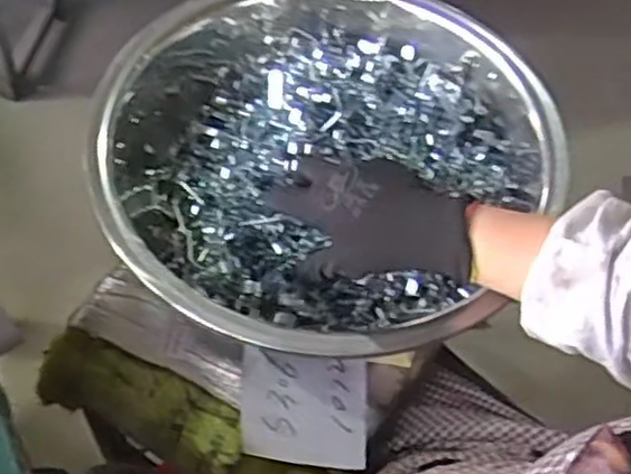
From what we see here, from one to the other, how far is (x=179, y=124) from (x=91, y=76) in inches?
45.80

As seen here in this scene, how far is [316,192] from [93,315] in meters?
0.232

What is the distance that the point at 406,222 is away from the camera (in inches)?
20.88

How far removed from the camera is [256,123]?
699 millimetres

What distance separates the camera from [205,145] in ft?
2.357

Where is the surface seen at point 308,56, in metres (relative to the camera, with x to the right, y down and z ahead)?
(-0.007, -0.170, 0.733)

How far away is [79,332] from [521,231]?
0.370 meters

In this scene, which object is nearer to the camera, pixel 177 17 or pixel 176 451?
pixel 176 451

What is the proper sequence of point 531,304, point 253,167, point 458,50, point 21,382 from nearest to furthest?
point 531,304 → point 253,167 → point 458,50 → point 21,382

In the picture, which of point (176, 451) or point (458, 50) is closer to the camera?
point (176, 451)

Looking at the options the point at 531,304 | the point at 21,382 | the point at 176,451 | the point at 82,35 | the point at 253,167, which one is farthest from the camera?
the point at 82,35

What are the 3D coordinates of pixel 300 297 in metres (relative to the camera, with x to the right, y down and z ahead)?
(-0.012, 0.048, 0.615)

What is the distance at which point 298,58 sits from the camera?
737 mm

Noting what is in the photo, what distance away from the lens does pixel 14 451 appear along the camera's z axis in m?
0.453

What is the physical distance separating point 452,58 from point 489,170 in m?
0.146

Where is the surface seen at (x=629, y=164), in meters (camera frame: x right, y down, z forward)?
(0.655, -0.152, 1.661)

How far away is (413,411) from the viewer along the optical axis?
66.2cm

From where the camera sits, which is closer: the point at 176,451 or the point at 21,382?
the point at 176,451

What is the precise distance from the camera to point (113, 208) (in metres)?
0.583

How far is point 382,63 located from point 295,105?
99 millimetres

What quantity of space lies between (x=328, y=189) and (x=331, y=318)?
0.105 meters

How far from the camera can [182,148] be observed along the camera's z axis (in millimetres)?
734

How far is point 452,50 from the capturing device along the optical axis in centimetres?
77.4
